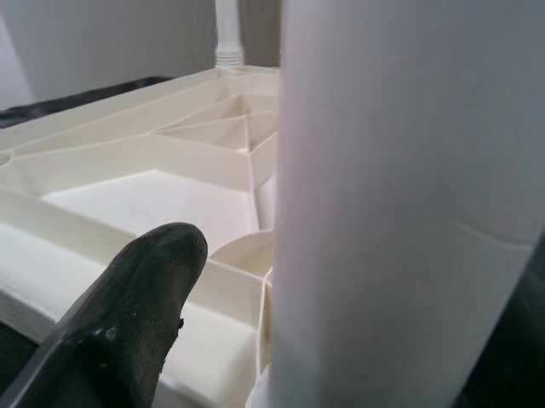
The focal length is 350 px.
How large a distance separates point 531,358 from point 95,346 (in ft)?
0.234

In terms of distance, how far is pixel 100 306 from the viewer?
0.197 feet

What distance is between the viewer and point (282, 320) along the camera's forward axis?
2.79 inches

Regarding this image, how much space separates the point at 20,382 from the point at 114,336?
1.4 cm

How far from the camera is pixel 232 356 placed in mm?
122

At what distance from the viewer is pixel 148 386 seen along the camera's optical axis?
2.60 inches

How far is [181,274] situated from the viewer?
8.2cm

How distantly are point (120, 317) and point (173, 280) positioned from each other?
1.8cm

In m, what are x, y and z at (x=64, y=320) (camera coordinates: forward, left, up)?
(0.059, 0.036, -0.021)

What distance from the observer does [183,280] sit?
0.083 metres

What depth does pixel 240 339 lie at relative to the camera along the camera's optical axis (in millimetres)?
129

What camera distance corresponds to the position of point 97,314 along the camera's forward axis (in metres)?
0.059

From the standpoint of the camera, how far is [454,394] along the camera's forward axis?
0.202 ft

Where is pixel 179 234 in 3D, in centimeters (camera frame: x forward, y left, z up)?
(8.7, 2.4, -0.9)

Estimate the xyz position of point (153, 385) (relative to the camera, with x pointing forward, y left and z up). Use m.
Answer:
(0.069, 0.024, -0.038)
